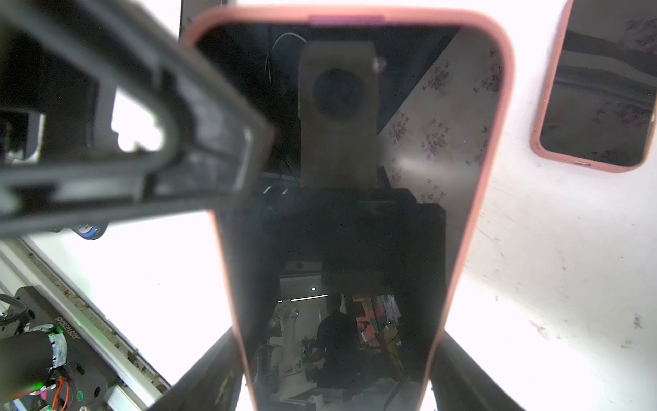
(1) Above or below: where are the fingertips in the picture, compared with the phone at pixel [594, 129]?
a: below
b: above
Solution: a
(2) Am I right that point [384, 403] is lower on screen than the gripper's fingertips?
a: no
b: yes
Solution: b
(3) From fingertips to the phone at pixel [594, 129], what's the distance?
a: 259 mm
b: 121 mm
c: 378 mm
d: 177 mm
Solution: a
